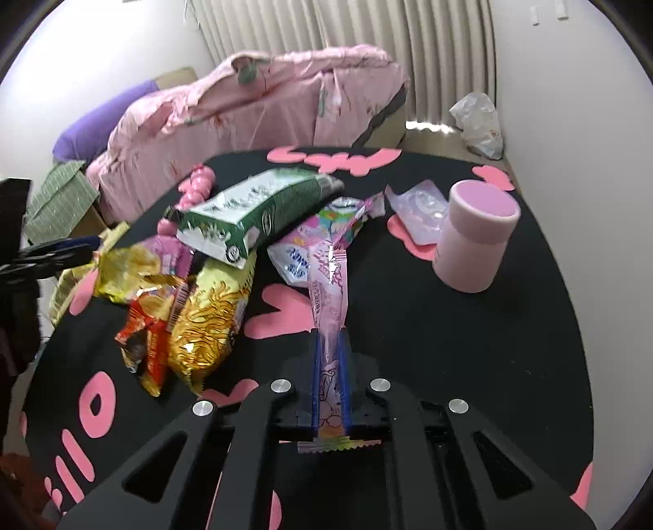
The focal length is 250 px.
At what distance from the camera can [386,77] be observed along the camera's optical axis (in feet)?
2.929

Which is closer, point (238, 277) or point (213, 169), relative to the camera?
point (238, 277)

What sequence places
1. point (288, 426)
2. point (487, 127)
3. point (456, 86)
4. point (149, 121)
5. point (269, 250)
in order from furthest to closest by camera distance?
point (456, 86)
point (487, 127)
point (149, 121)
point (269, 250)
point (288, 426)

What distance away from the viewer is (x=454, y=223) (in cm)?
14.4

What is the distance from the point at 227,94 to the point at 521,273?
23.42 inches

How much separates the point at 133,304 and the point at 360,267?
0.565 feet

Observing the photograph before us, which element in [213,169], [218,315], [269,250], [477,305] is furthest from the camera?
[213,169]

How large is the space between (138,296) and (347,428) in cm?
16.1

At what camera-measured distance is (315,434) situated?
65mm

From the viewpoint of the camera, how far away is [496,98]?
4.119 feet

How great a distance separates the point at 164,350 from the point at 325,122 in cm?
55.6

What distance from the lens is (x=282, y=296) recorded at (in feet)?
0.590

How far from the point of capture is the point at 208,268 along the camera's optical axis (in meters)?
0.163

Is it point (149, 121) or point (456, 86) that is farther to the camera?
point (456, 86)

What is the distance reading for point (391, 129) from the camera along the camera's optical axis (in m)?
1.152

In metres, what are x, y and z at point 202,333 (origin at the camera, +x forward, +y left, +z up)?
(0.121, 0.067, -0.032)

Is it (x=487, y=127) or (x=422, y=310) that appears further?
(x=487, y=127)

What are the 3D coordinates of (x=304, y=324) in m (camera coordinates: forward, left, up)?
(0.162, 0.015, -0.033)

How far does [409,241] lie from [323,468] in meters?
0.179

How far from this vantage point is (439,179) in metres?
0.279

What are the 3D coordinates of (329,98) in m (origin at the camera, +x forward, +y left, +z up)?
(0.505, -0.005, 0.427)

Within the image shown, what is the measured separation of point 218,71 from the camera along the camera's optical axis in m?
0.395

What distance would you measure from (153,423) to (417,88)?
2.303m
